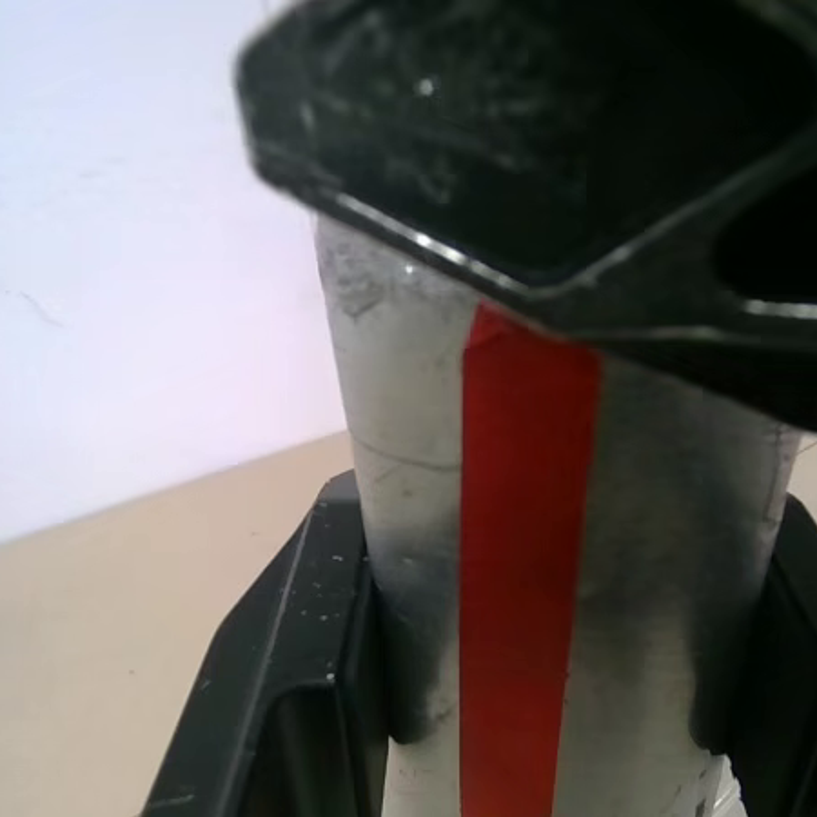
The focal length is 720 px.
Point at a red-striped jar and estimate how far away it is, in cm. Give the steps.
Pixel: (525, 601)
Edges: (368, 550), (781, 505)
Size in pixels = √((781 − 368)² + (550 − 505)²) = 415 px
Actual size ≈ 3.8 cm
Distance = focal length × actual size ÷ size in pixels = 720 × 3.8 ÷ 415 = 6.6 cm
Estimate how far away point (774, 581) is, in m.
0.069
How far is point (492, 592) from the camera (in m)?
0.062
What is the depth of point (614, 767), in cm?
7.2
